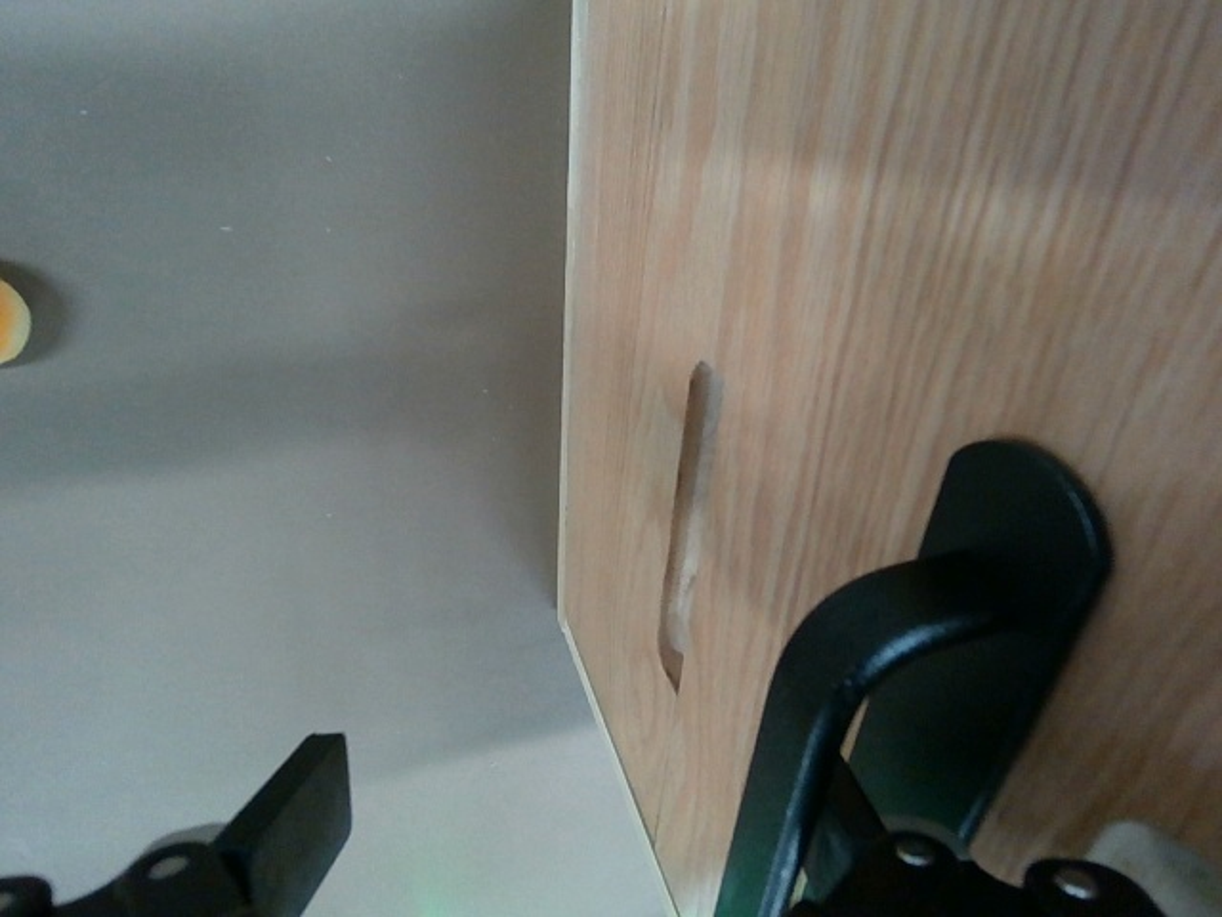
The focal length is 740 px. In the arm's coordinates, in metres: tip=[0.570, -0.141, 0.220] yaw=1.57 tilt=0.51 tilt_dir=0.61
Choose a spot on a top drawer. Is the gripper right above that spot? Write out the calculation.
Top drawer: pixel (862, 304)
Going straight down, the gripper lands at: (437, 339)
Error right in the image ≈ 0.068 m
Error up in the image ≈ 0.081 m
Image right, in the arm's axes = (cos(yaw), sin(yaw)) = (cos(1.57), sin(1.57)) = (0.001, 1.000)
Image up, in the arm's axes = (-sin(yaw), cos(yaw)) = (-1.000, 0.001)
Move = error right · image right + error up · image up = 0.068 · (0.001, 1.000) + 0.081 · (-1.000, 0.001) = (-0.081, 0.068) m
Goal = tip + move = (0.570, -0.141) + (-0.081, 0.068) = (0.489, -0.073) m
Distance to move = √((-0.081)² + 0.068²) = 0.106 m
Lined up (within 0.02 m)? 0.106 ≥ 0.02, so no
